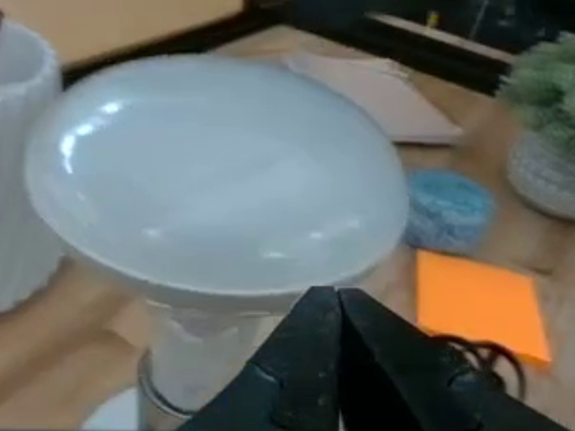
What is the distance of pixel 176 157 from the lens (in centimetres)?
13.9

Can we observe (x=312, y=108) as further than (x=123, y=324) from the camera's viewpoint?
No

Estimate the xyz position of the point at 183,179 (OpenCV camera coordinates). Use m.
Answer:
(-0.023, -0.008, 0.135)

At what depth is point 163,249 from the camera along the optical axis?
4.90 inches

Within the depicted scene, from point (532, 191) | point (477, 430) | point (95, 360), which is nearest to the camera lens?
point (477, 430)

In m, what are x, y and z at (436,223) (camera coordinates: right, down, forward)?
(0.094, 0.005, 0.391)

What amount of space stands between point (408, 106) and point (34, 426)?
0.46 metres

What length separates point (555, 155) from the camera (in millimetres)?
448

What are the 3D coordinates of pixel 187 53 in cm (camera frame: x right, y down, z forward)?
(-10.7, -17.3, 64.6)

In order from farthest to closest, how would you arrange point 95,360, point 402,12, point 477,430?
point 95,360, point 402,12, point 477,430

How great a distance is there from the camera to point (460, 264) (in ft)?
1.32

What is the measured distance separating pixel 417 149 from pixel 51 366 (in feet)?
1.21

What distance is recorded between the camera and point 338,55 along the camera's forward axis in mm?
710

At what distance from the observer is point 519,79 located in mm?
452

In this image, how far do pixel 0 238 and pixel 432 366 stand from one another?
0.826 ft

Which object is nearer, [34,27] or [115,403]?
[115,403]

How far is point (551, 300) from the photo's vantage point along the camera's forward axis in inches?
15.71

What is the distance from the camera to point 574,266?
0.43 metres

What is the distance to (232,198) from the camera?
13.4 centimetres

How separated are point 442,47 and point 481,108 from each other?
128 mm

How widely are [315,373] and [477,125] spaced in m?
0.58

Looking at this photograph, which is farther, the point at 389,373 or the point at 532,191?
the point at 532,191

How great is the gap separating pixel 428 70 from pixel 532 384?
45.7cm
